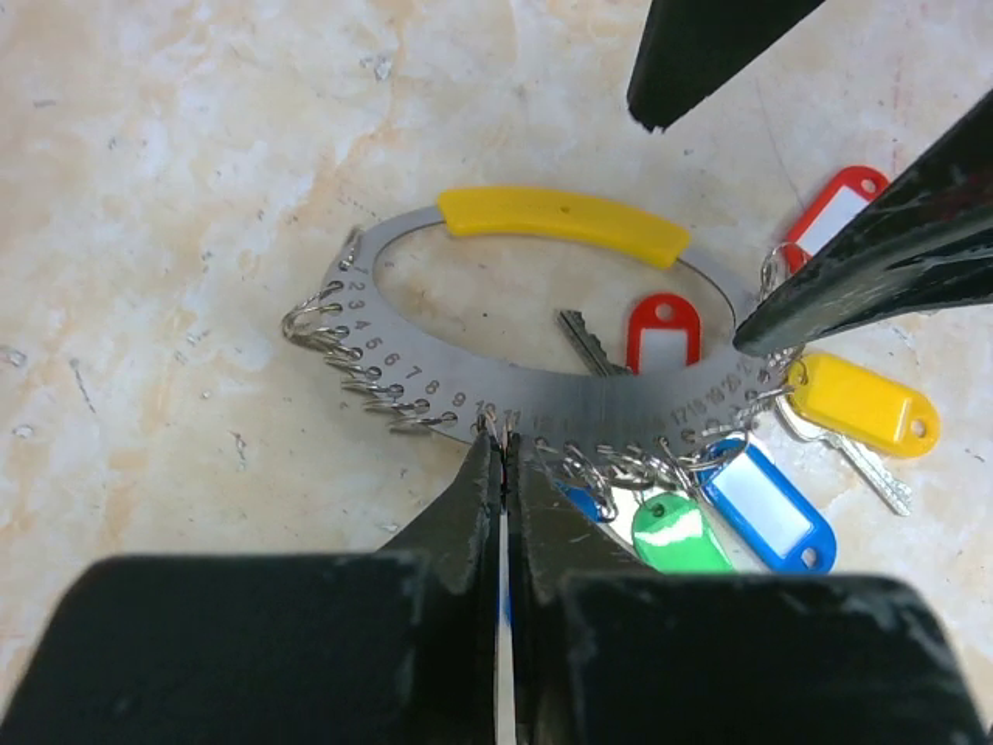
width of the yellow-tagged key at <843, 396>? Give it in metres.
It measures about 0.022 metres.

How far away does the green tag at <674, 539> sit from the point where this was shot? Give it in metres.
The camera is 0.174 metres from the green tag at <674, 539>.

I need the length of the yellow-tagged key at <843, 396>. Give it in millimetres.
Somewhere around 50 millimetres.

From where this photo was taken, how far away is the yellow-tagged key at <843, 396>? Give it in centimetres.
Somewhere near 18.4 centimetres.

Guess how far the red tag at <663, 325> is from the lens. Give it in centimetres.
The camera is 19.2 centimetres from the red tag at <663, 325>.

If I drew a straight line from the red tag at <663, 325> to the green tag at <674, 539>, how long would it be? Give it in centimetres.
That's roughly 6.5 centimetres.

